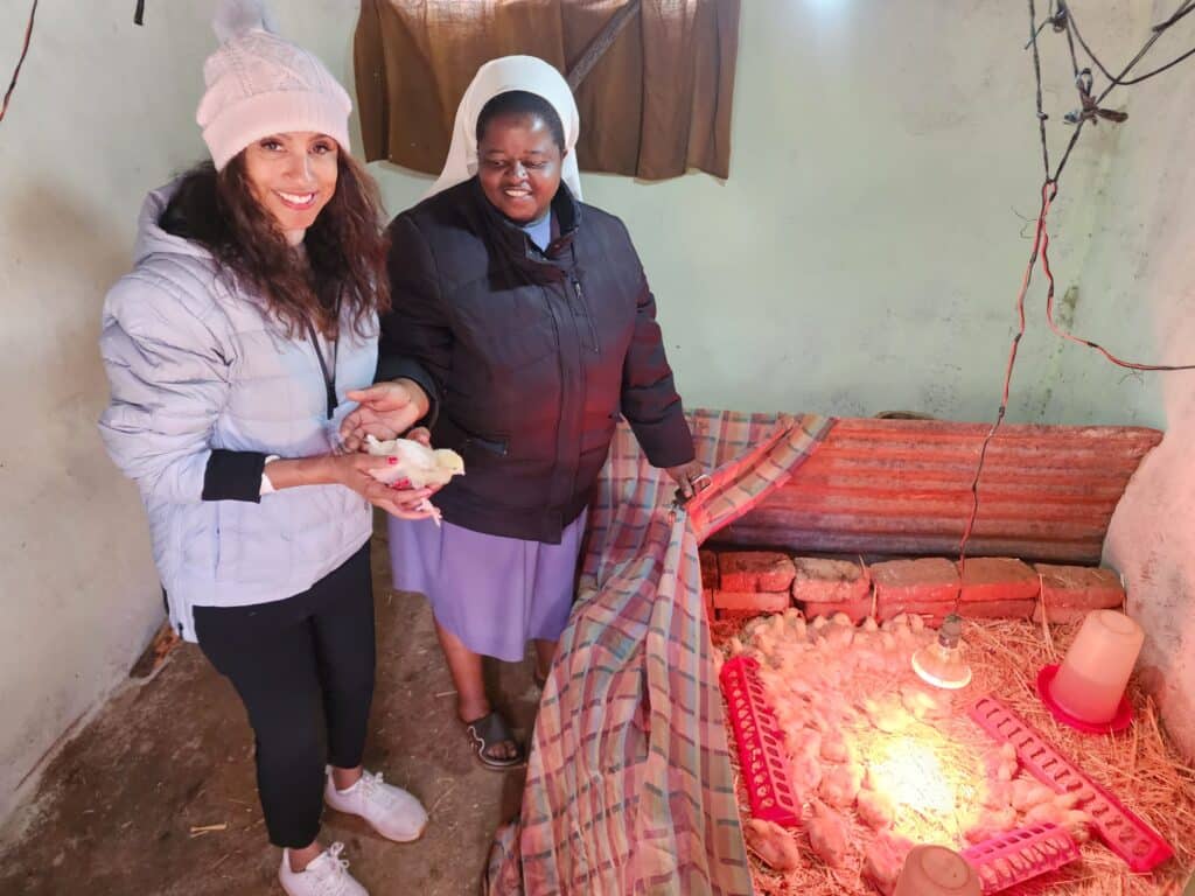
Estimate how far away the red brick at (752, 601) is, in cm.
263.3
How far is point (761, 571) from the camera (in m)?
2.600
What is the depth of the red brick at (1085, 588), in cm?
255.5
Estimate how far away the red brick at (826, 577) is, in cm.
259.8
